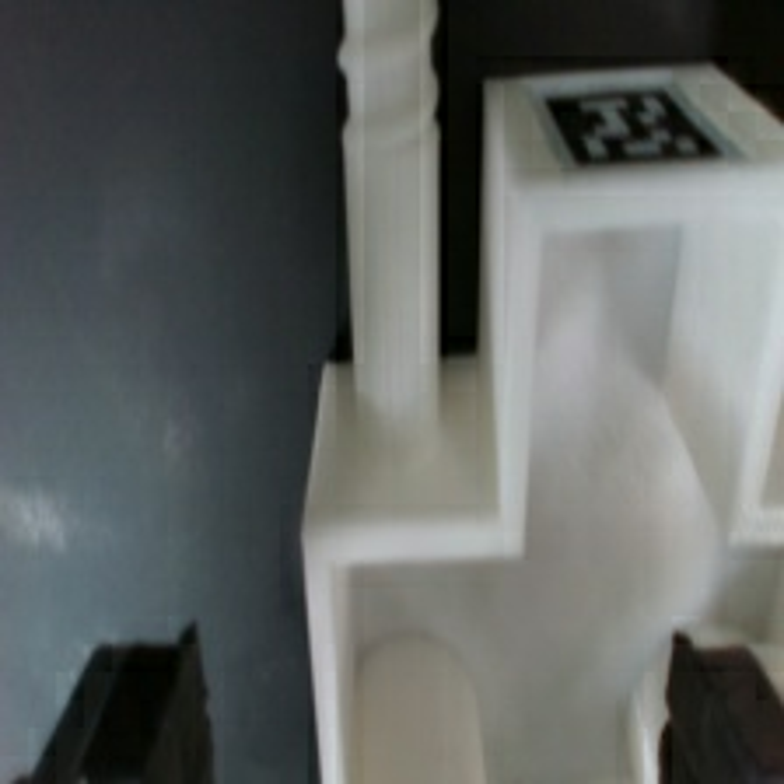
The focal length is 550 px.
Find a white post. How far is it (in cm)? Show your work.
Position in the image: (390, 141)
Edge pixels: (351, 220), (435, 220)
Span in the image = 435 − 351 = 84 px
True span ≈ 1.3 cm
Depth = focal length × true span / span in the image = 550 × 1.3 / 84 = 8.5 cm
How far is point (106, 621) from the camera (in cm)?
13.5
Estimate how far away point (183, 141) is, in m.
0.103
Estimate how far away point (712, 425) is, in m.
0.094
